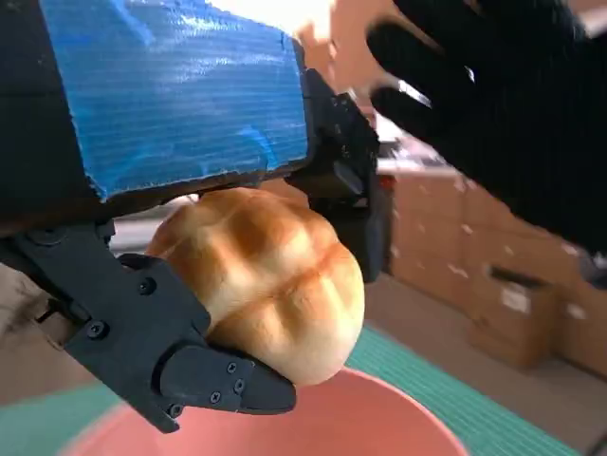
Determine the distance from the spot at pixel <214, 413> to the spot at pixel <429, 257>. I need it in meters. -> The spot at pixel <429, 257> lies at a distance from the spot at pixel <214, 413> of about 2.44 meters.
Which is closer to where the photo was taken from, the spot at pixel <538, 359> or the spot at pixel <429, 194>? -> Between the spot at pixel <538, 359> and the spot at pixel <429, 194>, the one more in the foreground is the spot at pixel <538, 359>.
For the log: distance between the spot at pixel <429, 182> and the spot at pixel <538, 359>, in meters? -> The spot at pixel <429, 182> and the spot at pixel <538, 359> are 1.23 meters apart.
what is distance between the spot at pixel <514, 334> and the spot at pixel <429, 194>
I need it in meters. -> Measured point to point, the spot at pixel <514, 334> and the spot at pixel <429, 194> are 1.09 meters apart.
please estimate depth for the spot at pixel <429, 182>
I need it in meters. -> The camera sees the spot at pixel <429, 182> at a depth of 2.49 meters.
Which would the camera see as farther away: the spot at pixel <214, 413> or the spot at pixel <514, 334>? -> When the spot at pixel <214, 413> and the spot at pixel <514, 334> are compared by camera distance, the farther is the spot at pixel <514, 334>.
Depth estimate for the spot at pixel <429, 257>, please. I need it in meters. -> The spot at pixel <429, 257> has a depth from the camera of 2.51 meters.
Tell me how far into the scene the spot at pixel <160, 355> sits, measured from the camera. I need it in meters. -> By my estimate, the spot at pixel <160, 355> is 0.09 meters from the camera.
